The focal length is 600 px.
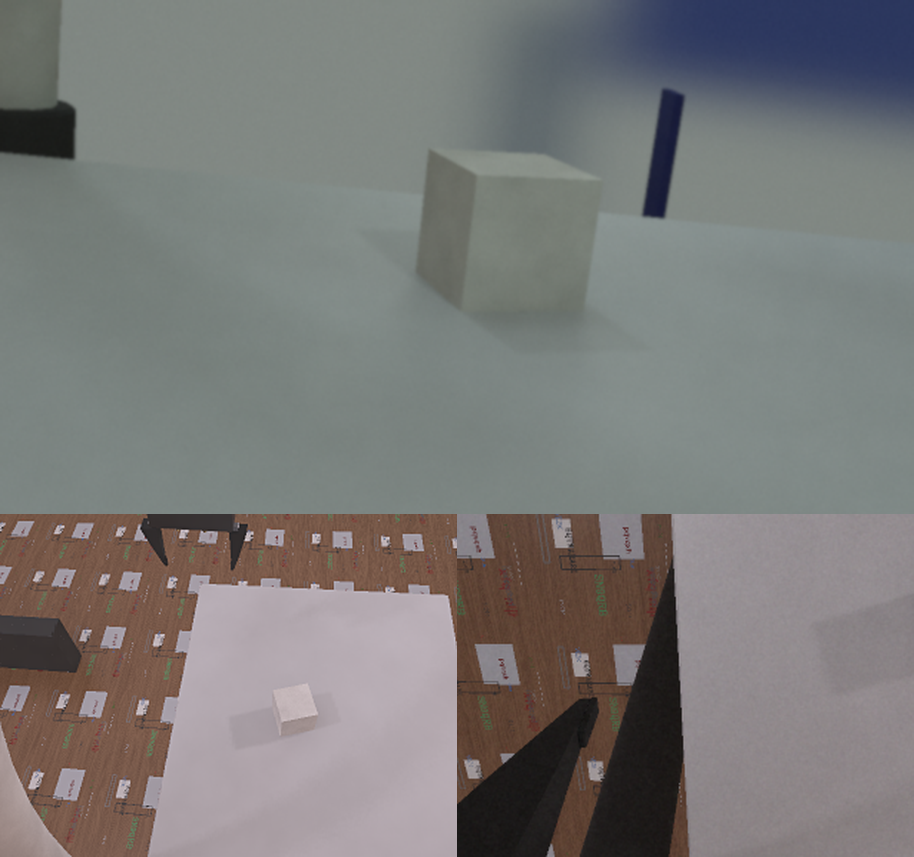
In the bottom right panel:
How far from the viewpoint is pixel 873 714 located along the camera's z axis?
0.449m

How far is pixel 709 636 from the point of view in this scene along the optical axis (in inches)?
16.74

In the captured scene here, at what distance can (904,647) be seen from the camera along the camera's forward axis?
0.416 m

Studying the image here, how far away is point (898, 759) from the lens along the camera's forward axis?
0.470m

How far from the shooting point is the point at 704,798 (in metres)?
0.509

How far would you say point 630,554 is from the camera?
1.348 metres

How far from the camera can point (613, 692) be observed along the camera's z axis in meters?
1.559
